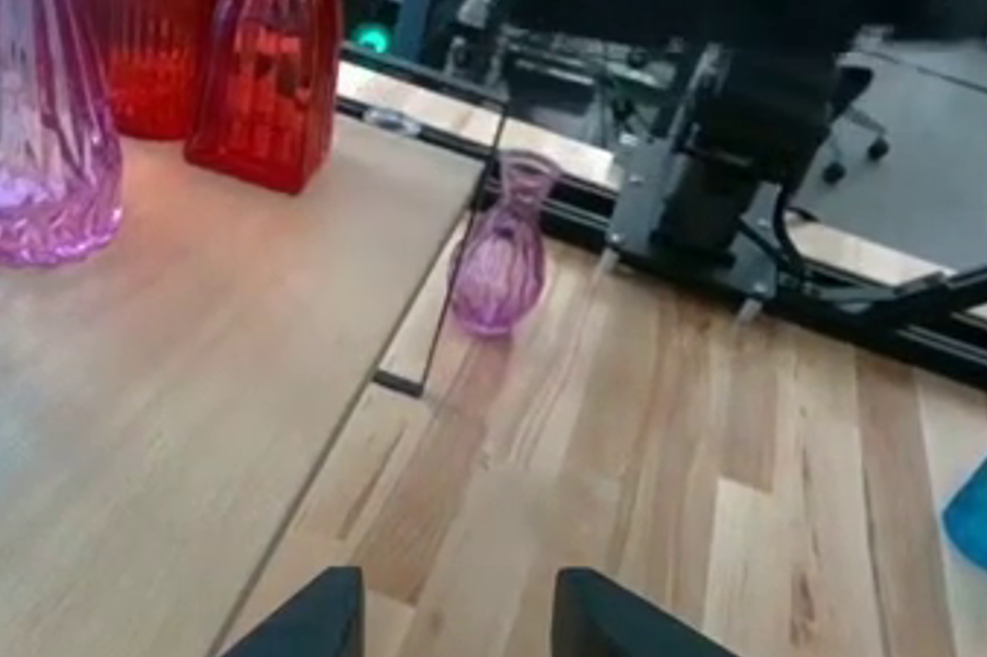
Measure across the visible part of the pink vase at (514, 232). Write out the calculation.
True span: about 11.4 cm
Edges: (480, 335), (540, 155)
Span in pixels = sqrt((540 - 480)^2 + (335 - 155)^2) = 190 px
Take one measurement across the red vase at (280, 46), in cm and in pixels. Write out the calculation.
True span: about 4.8 cm
Edges: (212, 33), (336, 58)
Span in pixels = sqrt((336 - 212)^2 + (58 - 33)^2) = 126 px
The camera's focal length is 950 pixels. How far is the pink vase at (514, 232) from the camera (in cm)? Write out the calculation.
Distance = focal length * true span / span in pixels = 950 * 11.4 / 190 = 57.0 cm
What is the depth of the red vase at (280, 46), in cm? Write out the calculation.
Distance = focal length * true span / span in pixels = 950 * 4.8 / 126 = 36.2 cm
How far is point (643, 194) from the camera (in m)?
0.735
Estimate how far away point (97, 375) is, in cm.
29.2
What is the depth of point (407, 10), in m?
1.698
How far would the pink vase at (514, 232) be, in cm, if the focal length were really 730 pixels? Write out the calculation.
Distance = focal length * true span / span in pixels = 730 * 11.4 / 190 = 43.8 cm
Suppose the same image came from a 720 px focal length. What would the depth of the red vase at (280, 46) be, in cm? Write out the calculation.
Distance = focal length * true span / span in pixels = 720 * 4.8 / 126 = 27.4 cm
